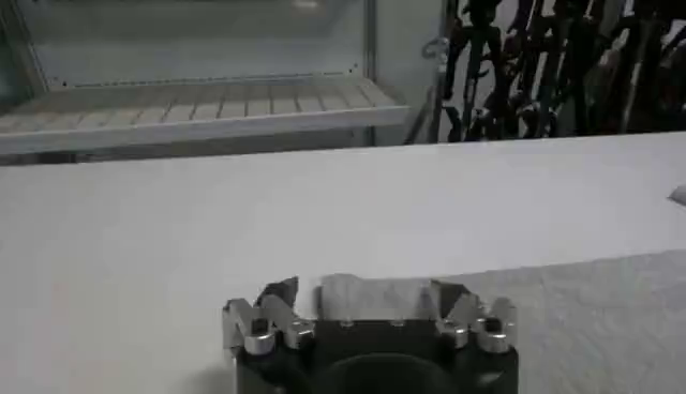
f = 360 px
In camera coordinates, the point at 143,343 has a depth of 7.9 in.
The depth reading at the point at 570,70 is 44.2 in.
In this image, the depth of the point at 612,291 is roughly 9.2 in.
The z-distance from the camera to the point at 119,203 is 13.2 in.
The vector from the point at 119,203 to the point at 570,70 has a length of 51.1 in.
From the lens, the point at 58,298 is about 9.1 in away.
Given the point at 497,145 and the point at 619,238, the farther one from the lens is the point at 497,145.
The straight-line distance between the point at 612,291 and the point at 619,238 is 2.9 in.
